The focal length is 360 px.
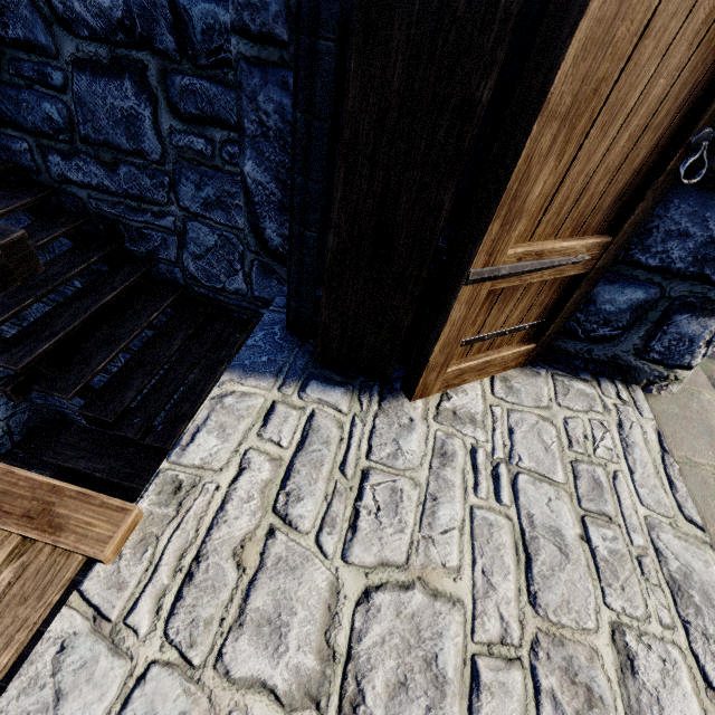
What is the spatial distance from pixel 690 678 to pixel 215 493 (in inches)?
59.9

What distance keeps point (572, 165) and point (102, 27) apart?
12.0ft

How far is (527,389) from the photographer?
1758mm

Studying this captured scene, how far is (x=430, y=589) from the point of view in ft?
3.58

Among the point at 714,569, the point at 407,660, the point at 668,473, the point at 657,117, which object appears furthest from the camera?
the point at 668,473

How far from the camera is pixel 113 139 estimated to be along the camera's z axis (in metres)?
3.29

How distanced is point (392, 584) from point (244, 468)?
62 centimetres

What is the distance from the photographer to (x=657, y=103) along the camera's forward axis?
99 cm

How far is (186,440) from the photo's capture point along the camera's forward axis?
1.31 metres

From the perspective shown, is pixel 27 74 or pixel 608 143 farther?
pixel 27 74

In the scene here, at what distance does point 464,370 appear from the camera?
158 centimetres

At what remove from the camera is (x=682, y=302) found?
5.05 ft

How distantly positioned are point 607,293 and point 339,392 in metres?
1.27

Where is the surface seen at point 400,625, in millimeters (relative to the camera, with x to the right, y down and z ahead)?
(122, 761, 1017)

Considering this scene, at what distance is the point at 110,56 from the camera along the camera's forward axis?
2842 mm

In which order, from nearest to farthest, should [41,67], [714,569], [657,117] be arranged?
[657,117] < [714,569] < [41,67]

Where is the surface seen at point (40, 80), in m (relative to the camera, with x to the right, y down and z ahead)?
(-2.74, -2.39, 3.09)

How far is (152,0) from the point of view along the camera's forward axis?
8.34ft

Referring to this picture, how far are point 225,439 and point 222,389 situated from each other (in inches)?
9.5

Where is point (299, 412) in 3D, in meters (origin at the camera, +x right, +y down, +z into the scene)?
(-0.24, 0.23, 1.46)

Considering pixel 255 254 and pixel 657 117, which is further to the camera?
pixel 255 254

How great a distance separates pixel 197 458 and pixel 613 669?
1.42 m
